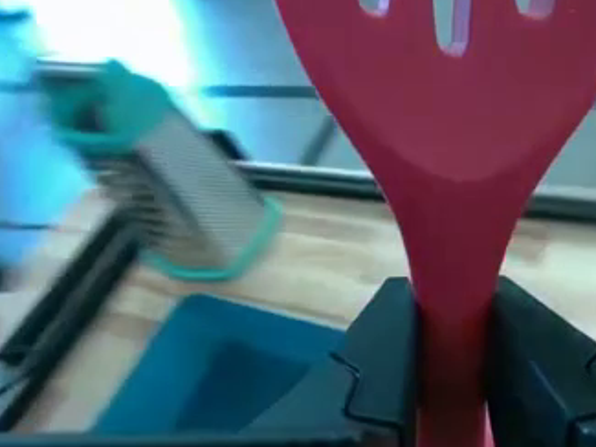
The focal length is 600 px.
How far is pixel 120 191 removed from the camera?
614 mm

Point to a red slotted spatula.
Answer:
(457, 46)

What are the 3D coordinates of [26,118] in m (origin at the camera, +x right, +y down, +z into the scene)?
(-1.370, -0.547, 3.326)

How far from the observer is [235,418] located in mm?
536

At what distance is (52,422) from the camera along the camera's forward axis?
62.7 cm

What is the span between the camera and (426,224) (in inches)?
3.56

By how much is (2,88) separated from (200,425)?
3.693 m

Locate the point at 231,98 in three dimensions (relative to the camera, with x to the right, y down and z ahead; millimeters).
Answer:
(-271, -543, 2647)

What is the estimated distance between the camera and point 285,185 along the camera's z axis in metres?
0.700

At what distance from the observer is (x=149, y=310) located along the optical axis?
67.1 cm

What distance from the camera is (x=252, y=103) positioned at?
8.353ft

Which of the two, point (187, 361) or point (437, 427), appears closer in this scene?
point (437, 427)

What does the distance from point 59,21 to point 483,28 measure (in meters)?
4.575

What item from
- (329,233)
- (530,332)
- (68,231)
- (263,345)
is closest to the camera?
(530,332)

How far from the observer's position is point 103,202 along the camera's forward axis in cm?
82.6

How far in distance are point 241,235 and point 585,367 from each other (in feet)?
1.917

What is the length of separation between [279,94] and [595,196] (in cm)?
210.1

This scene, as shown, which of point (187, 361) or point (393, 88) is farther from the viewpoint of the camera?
point (187, 361)
